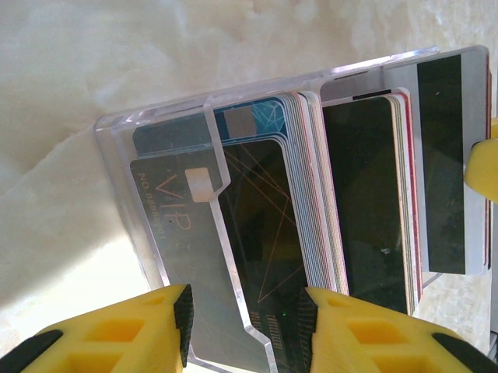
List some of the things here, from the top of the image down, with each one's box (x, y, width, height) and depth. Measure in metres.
clear plastic card box: [94, 47, 344, 325], 0.096 m
black VIP card: [323, 98, 84, 215], 0.094 m
black VIP card: [219, 140, 88, 233], 0.087 m
black VIP card: [130, 150, 138, 221], 0.101 m

